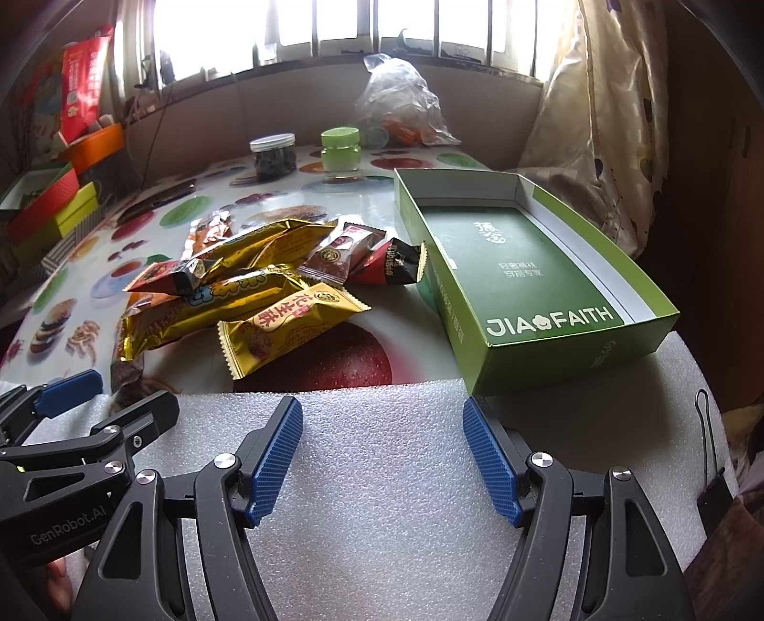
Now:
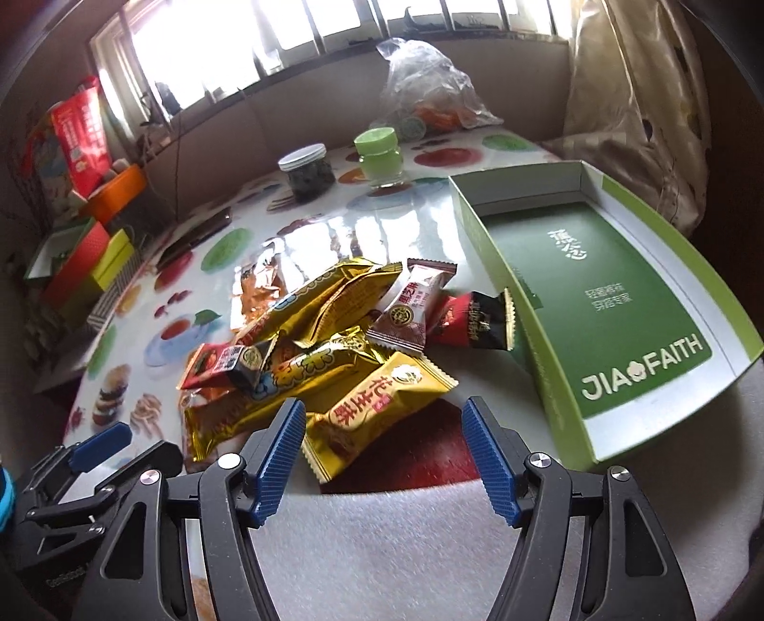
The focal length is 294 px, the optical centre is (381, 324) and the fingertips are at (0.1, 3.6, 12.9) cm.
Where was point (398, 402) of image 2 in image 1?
[315, 313]
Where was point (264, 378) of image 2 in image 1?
[203, 289]
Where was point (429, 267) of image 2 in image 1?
[362, 229]
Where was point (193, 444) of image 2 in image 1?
[124, 347]
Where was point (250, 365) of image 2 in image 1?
[194, 272]
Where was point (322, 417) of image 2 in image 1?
[246, 321]
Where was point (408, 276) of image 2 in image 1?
[342, 232]
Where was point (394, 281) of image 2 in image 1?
[329, 234]
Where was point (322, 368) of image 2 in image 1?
[254, 286]
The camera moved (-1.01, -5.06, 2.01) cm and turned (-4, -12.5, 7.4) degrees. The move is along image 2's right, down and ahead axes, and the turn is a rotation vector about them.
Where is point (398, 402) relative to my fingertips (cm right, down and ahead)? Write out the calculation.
In image 1: (315, 313)
Lens distortion: small
With the camera's turn undone = (315, 313) rotated by (4, 12.5, -7.4) degrees = (378, 297)
Shift in y = 297 - 402 = -105 px
Pixels from centre = 297 - 324 = -27 px
Depth = (focal length × move down - pixels from centre × move ahead) / shift = (294 × (-5.06) - (-27) × 2.01) / (-105) = (-1487.64 - (-54.27)) / (-105) = -1433.37 / (-105) = 13.7 cm
Right of the camera = (x - centre x) × depth / focal length = (398 - 381) × 13.7 / 294 = 0.8 cm
Down from the camera = (y - centre y) × depth / focal length = (402 - 324) × 13.7 / 294 = 3.6 cm
Offset = (right, down, depth) - fingertips = (0.8, 3.6, 13.7) - (0.1, 3.6, 12.9) = (0.7, 0.0, 0.8) cm
Between the fingers? maybe
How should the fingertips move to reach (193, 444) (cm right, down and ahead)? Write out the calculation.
In image 1: (124, 347)
Lens distortion: too large to triangulate
Estimated depth ≈ 14.2 cm
Right of the camera ≈ -11.4 cm
Down from the camera ≈ 7.3 cm
Offset = (right, down, depth) - fingertips = (-11.4, 7.3, 14.2) - (0.1, 3.6, 12.9) = (-11.5, 3.7, 1.3) cm
Between the fingers? no
